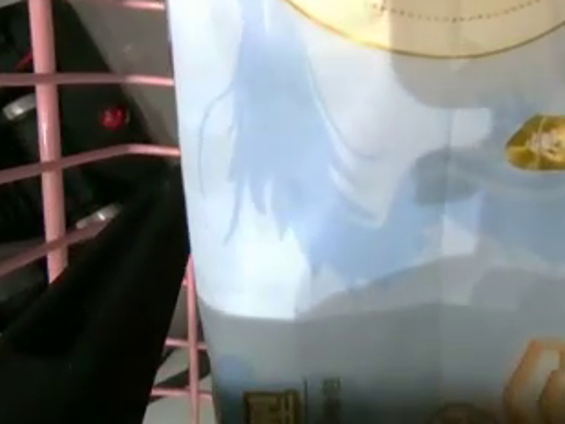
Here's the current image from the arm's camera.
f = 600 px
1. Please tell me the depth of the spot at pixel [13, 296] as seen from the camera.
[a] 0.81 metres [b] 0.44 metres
[a]
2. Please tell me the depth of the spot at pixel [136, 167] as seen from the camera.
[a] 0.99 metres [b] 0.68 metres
[b]
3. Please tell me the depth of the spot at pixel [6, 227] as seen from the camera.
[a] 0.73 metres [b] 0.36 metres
[a]
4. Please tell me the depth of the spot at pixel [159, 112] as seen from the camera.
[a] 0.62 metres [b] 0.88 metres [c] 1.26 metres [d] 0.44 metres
[a]
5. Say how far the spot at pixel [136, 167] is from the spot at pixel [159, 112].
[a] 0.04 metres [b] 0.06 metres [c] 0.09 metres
[c]
